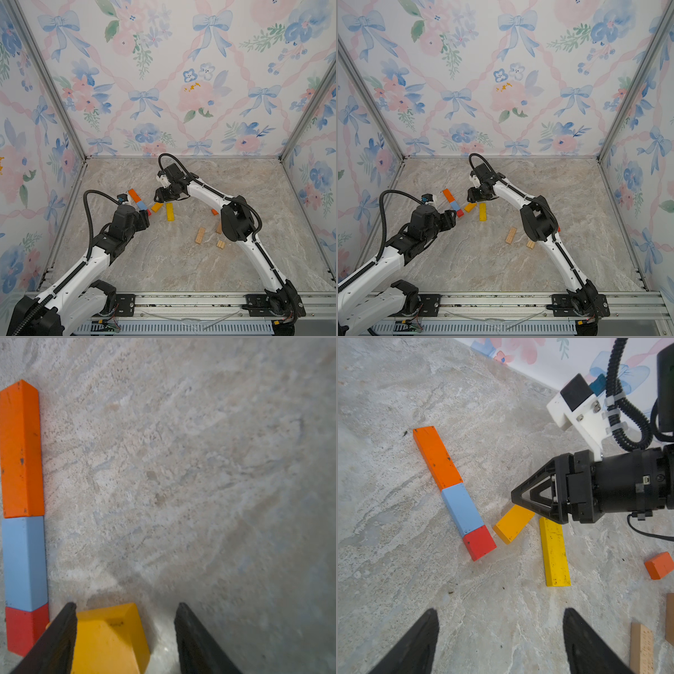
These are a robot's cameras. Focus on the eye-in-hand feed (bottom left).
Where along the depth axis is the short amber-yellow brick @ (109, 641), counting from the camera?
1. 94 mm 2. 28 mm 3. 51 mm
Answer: 1
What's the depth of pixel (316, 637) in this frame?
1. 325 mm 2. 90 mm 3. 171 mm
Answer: 2
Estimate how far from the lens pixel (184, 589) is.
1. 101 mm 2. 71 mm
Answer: 1
